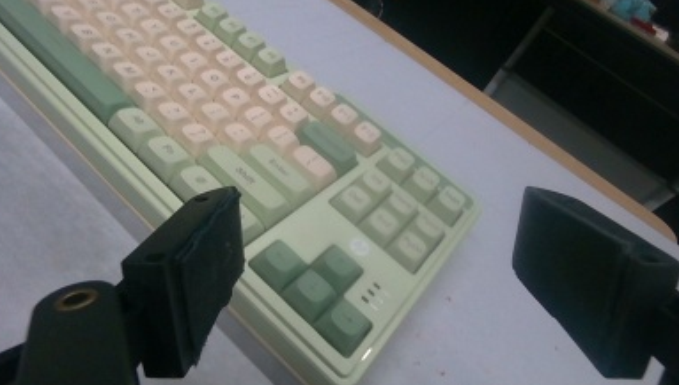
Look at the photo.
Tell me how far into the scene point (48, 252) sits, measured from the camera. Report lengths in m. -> Approx. 0.162 metres
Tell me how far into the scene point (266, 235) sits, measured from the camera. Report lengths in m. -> Approx. 0.180 metres
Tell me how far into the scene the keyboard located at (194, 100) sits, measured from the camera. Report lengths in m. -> Approx. 0.213 metres
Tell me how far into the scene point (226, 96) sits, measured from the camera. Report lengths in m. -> Approx. 0.224 metres
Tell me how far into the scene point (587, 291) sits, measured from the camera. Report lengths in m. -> Approx. 0.076 metres
